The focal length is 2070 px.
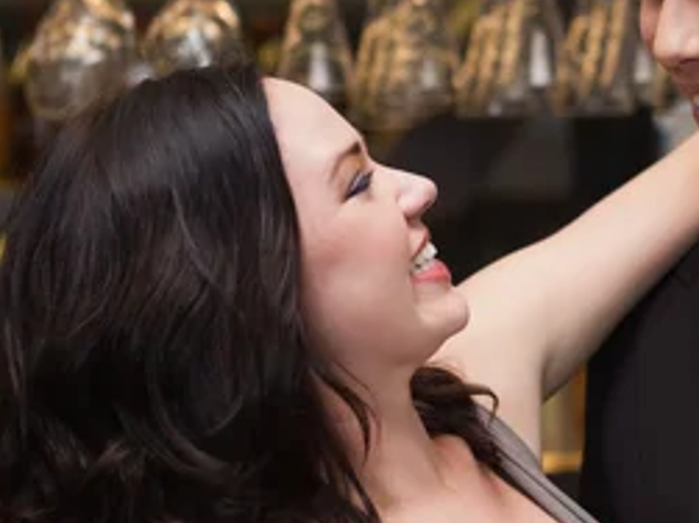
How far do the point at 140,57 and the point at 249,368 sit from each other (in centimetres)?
116

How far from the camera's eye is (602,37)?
2794 millimetres

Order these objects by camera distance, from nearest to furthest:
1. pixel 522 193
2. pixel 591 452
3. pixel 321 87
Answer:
pixel 591 452
pixel 321 87
pixel 522 193

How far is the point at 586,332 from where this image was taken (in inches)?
82.8

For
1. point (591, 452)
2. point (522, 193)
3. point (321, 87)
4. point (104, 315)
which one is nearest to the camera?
point (104, 315)

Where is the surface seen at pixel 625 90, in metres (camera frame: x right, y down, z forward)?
(0.38, -0.24, 2.83)

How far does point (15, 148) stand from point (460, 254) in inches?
34.3

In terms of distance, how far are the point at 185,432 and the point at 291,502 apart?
0.11 m

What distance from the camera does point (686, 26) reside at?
1.78m

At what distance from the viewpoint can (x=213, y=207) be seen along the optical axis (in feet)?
5.69

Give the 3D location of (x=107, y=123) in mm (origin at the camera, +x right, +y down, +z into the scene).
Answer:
(-206, -118, 1793)

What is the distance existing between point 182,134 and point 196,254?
11 cm

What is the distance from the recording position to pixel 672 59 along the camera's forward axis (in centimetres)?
178

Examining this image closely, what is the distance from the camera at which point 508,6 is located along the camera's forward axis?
277 cm

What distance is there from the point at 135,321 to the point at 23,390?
0.40 feet

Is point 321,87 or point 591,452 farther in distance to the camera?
point 321,87

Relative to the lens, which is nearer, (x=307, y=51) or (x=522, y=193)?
(x=307, y=51)

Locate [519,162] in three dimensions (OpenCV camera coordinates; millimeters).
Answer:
(317, -185, 3872)

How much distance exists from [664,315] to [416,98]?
2.54 ft

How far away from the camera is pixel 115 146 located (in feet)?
5.80

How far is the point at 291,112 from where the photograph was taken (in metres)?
1.79

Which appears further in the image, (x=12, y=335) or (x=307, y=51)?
(x=307, y=51)

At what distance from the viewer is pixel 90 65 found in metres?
2.57
